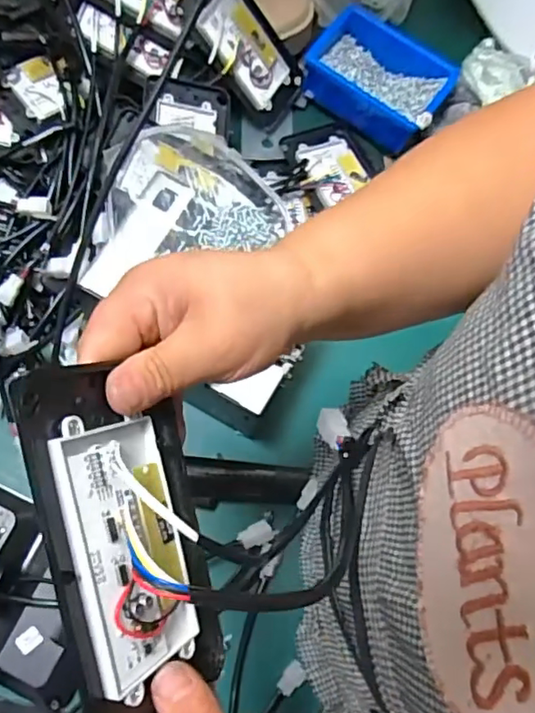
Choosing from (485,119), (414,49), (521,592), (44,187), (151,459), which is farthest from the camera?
(414,49)

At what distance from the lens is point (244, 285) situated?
10.74 inches

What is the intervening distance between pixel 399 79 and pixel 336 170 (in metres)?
0.140

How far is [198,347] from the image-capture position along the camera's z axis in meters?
0.260

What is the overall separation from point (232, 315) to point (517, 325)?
4.53 inches

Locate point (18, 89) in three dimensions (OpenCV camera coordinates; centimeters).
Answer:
(-25.6, -26.5, 61.5)

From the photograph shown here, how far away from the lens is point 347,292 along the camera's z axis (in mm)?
295

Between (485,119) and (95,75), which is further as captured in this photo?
(95,75)

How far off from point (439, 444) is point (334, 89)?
588 millimetres

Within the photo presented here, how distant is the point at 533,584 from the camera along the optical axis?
0.213 m

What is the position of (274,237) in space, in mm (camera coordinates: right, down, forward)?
(2, -93, 503)

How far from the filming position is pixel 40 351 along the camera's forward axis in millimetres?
582

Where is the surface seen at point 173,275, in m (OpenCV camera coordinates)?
(-0.044, -0.034, 0.268)

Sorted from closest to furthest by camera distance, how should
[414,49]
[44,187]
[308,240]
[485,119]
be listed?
[308,240]
[485,119]
[44,187]
[414,49]

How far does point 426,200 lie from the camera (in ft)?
1.053

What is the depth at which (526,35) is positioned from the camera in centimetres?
83.7

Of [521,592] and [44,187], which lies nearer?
[521,592]

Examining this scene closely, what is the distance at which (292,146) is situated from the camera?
28.11 inches

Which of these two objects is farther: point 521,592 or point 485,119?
point 485,119

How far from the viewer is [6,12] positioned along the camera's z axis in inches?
23.43

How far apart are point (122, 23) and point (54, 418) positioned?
54.8cm

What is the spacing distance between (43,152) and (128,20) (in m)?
0.161

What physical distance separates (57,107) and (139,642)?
56.4 centimetres
